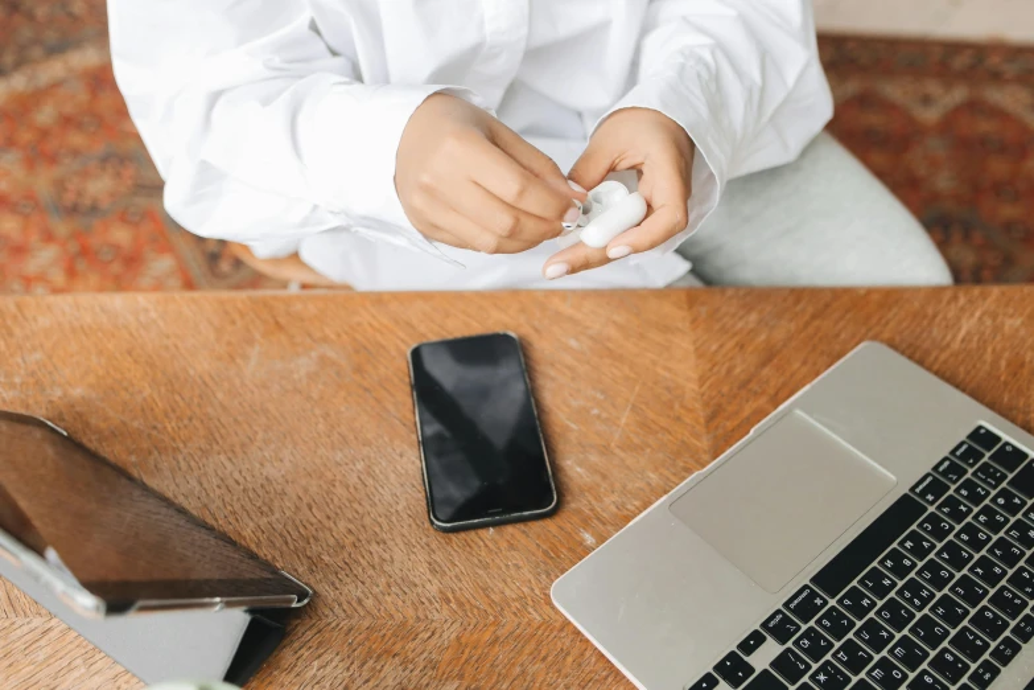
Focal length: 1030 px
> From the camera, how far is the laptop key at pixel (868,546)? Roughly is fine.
67 cm
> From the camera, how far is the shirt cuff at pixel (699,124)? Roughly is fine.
81 cm
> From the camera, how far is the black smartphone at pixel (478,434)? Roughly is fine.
73 cm
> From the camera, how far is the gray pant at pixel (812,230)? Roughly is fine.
99 cm
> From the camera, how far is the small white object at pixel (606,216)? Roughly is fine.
73 cm
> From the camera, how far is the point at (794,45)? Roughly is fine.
93 cm
